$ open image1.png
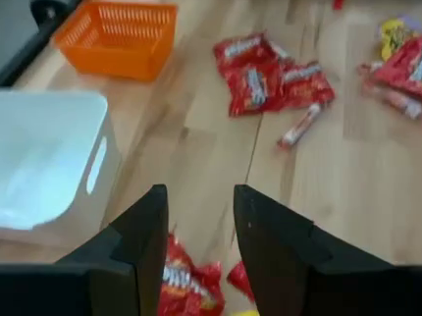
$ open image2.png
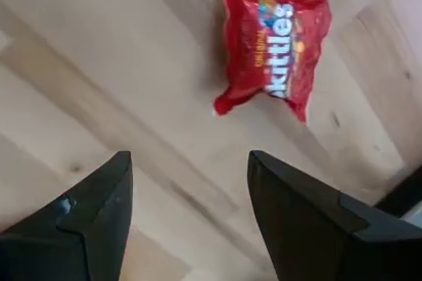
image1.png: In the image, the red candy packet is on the right.
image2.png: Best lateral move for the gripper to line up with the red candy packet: right.
